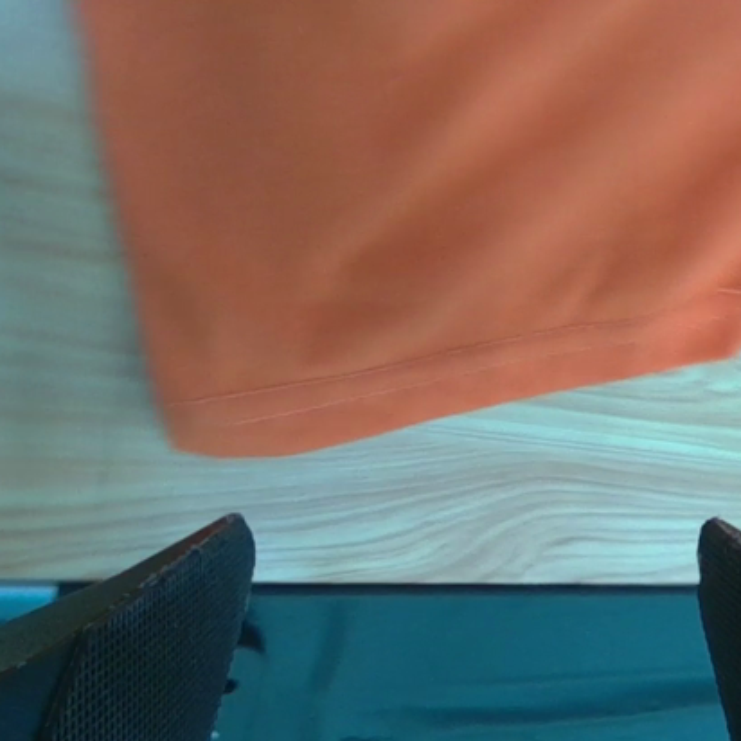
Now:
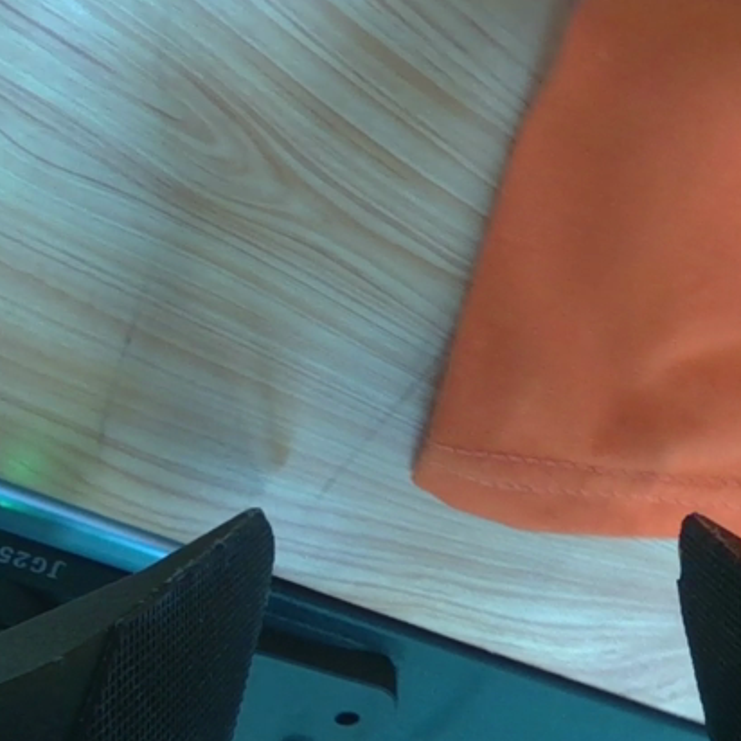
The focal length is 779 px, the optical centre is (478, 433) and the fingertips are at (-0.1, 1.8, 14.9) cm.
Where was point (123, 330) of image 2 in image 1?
out of view
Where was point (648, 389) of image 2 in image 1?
[329, 294]
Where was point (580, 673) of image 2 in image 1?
[431, 575]
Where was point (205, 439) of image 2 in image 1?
out of view
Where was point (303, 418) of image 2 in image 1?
[46, 426]
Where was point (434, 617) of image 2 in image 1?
[268, 568]
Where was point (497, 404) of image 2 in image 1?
[201, 351]
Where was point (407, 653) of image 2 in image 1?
[259, 609]
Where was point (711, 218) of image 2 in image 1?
[299, 127]
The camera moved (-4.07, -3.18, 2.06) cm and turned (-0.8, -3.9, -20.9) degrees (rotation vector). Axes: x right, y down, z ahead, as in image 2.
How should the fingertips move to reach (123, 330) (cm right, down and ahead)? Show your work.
Match in image 1: out of view, so can't triangulate
Depth by eye ≈ 13.3 cm
Right of the camera = (x - centre x) × depth / focal length = (123 - 478) × 13.3 / 779 = -6.1 cm
Down from the camera = (y - centre y) × depth / focal length = (330 - 433) × 13.3 / 779 = -1.8 cm
From the fingertips = (right, down, depth) - fingertips = (-6.1, -1.8, 13.3) - (-0.1, 1.8, 14.9) = (-6.0, -3.6, -1.6) cm
Between the fingers? no
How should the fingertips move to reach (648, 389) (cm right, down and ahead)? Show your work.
Match in image 1: (329, 294)
Lens distortion: small
Corrected for the turn = (329, 294) rotated by (0.8, 3.9, 20.9) degrees = (443, 250)
Shift in x = 443 - 648 = -205 px
Pixels from centre = 443 - 478 = -35 px
Depth = (focal length × move right - pixels from centre × move ahead) / shift = (779 × (-4.07) - (-35) × 2.06) / (-205) = (-3170.53 - (-72.1)) / (-205) = -3098.43 / (-205) = 15.1 cm
Right of the camera = (x - centre x) × depth / focal length = (648 - 478) × 15.1 / 779 = 3.3 cm
Down from the camera = (y - centre y) × depth / focal length = (389 - 433) × 15.1 / 779 = -0.9 cm
From the fingertips = (right, down, depth) - fingertips = (3.3, -0.9, 15.1) - (-0.1, 1.8, 14.9) = (3.4, -2.7, 0.2) cm
Between the fingers? no
